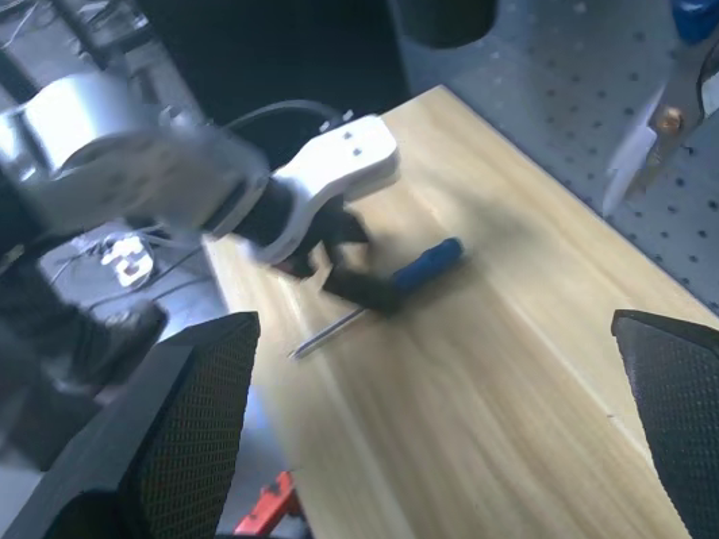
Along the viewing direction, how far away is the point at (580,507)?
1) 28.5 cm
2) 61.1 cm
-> 1
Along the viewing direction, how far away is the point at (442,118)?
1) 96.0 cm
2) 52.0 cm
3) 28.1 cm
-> 2
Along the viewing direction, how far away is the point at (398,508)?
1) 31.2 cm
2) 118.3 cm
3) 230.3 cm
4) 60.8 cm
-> 1
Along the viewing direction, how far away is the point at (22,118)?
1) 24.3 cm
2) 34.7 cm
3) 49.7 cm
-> 1
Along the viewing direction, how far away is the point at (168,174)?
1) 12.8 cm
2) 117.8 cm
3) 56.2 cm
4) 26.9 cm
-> 4
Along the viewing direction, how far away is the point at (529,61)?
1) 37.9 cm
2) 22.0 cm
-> 1
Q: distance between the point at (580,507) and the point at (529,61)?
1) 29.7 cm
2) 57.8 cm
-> 1
